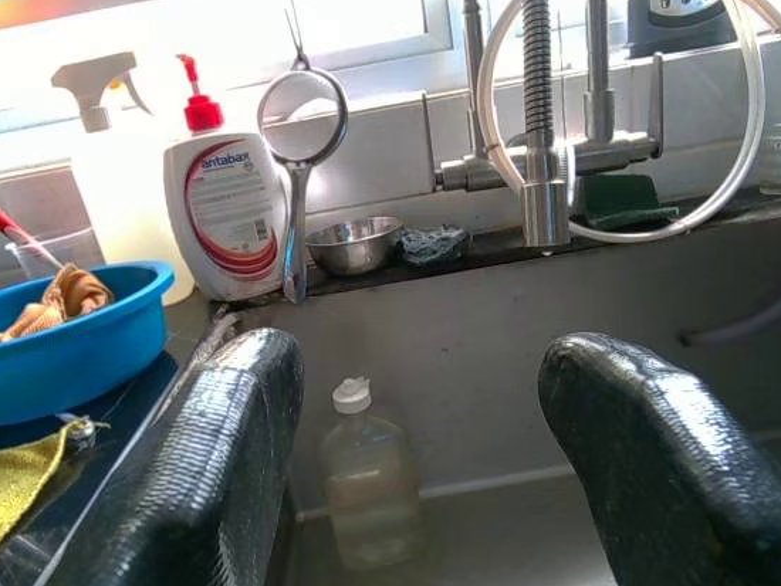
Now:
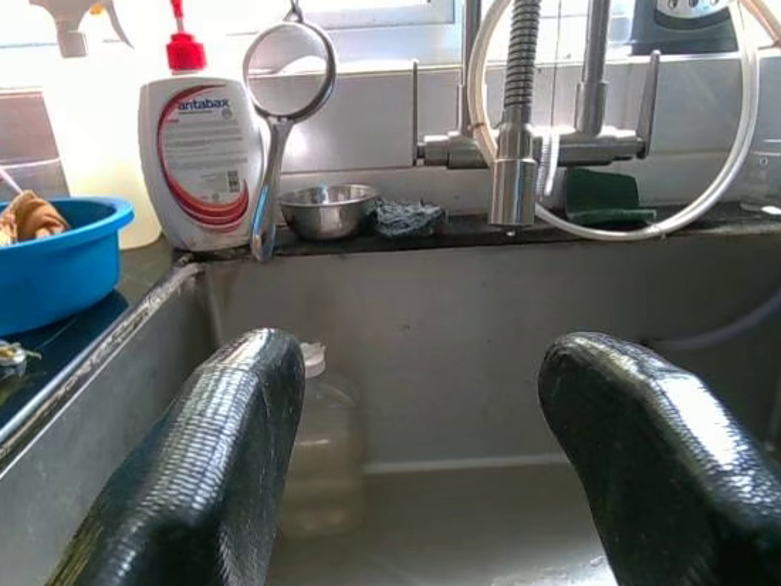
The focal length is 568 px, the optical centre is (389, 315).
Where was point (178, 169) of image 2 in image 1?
[207, 225]
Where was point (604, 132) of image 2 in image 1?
[616, 137]
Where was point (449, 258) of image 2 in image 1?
[479, 279]
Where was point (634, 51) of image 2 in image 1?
[632, 54]
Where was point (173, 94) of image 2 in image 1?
[196, 154]
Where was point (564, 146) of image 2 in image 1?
[579, 156]
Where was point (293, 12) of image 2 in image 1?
[299, 59]
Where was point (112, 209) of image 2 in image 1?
[153, 273]
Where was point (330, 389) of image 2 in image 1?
[377, 421]
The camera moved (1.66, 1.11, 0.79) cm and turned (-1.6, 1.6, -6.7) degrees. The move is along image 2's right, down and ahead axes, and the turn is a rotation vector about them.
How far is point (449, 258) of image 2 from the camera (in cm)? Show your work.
Match in image 1: (479, 279)
Lens distortion: small
With the camera's turn undone = (479, 279) rotated by (1.6, -1.6, 6.7) degrees = (467, 273)
Parallax in x = 467 - 449 = 18 px
Pixels from centre = 467 - 389 = 78 px
Depth = (focal length · move right - pixels from centre · move ahead) / parallax = (568 · 1.66 - 78 · 0.79) / 18 = (942.88 - 61.62) / 18 = 881.26 / 18 = 49.0 cm
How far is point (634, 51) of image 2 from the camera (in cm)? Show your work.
Match in image 1: (632, 54)
Lens distortion: small
With the camera's turn undone = (632, 54) rotated by (1.6, -1.6, 6.7) degrees = (646, 67)
Parallax in y = 67 - 51 = 16 px
Pixels from centre = 67 - 315 = -248 px
Depth = (focal length · move down - pixels from centre · move ahead) / parallax = (568 · 1.11 - (-248) · 0.79) / 16 = (630.48 - (-195.92)) / 16 = 826.4 / 16 = 51.6 cm
